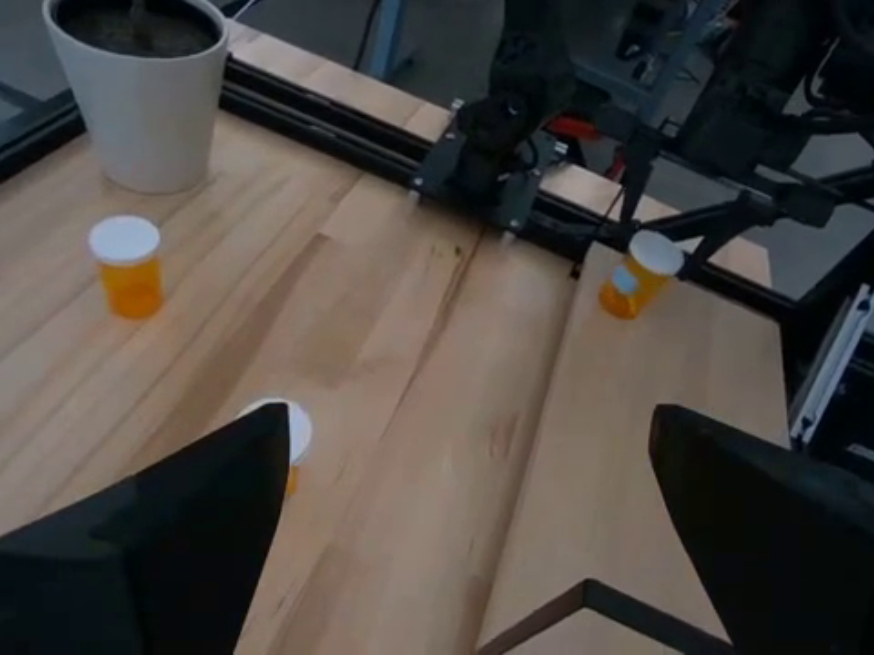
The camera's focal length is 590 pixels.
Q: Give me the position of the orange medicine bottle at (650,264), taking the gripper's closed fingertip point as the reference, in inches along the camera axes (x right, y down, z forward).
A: (6.9, -3.0, 14.8)
